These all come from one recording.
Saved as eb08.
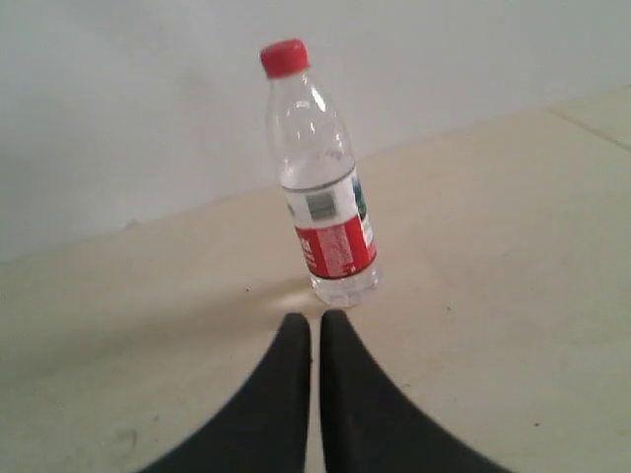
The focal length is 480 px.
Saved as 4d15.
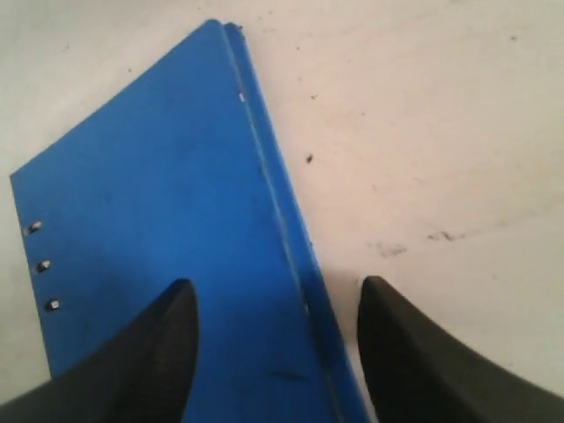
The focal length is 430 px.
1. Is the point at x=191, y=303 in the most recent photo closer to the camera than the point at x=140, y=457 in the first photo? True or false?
True
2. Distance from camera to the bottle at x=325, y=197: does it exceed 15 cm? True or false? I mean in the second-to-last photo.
True
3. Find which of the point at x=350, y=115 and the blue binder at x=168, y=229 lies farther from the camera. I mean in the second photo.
The blue binder at x=168, y=229
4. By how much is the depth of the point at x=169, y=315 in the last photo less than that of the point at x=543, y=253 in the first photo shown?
33.1 cm
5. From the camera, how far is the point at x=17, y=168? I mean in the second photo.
25.5 cm
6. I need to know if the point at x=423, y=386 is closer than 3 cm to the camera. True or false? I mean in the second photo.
False
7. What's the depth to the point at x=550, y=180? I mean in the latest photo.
9.8 cm
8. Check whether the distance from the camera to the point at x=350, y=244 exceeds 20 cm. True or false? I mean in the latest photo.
False
